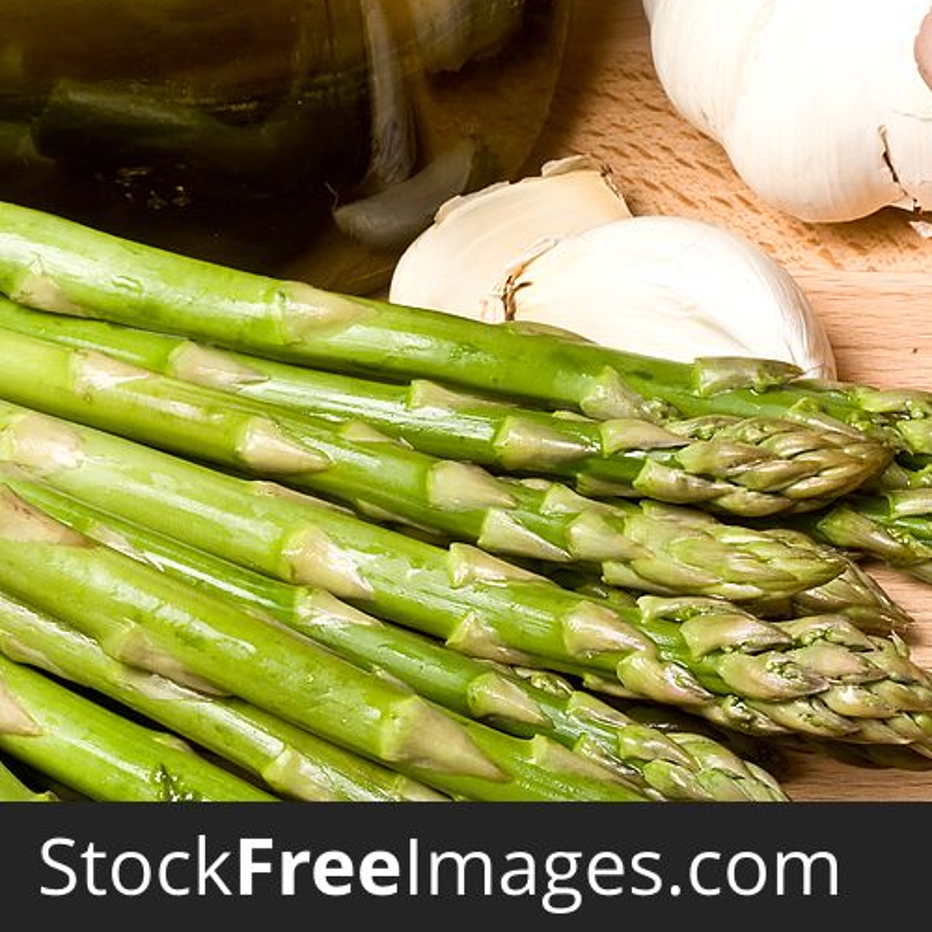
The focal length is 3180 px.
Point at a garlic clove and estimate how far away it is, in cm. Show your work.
Location: (673, 293)
Endpoints: (520, 271), (819, 323)
Size in the image = √((819 - 520)² + (323 - 271)²) = 303 px
Actual size ≈ 3.3 cm
Depth = focal length · actual size / size in the image = 3180 · 3.3 / 303 = 34.6 cm
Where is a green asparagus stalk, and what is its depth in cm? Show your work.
Location: (780, 604)
Endpoints: (552, 578), (910, 616)
Size in the image = √((910 - 552)² + (616 - 578)²) = 360 px
Actual size ≈ 3.5 cm
Depth = focal length · actual size / size in the image = 3180 · 3.5 / 360 = 30.9 cm
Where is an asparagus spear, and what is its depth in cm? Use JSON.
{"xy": [901, 530], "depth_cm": 32.5}
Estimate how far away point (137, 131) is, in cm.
33.6
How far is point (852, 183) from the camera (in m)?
0.370
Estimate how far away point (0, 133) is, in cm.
33.4
